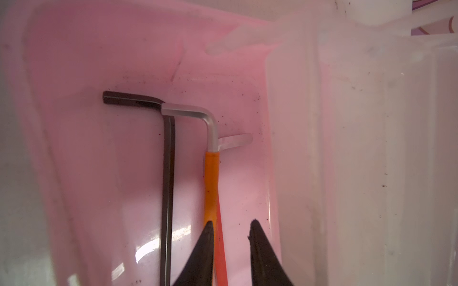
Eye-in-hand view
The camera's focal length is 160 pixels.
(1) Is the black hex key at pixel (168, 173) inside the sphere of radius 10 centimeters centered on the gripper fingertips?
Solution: Yes.
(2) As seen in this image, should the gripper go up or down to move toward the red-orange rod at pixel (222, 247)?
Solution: down
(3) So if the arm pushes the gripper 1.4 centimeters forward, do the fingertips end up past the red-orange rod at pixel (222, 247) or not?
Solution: No.
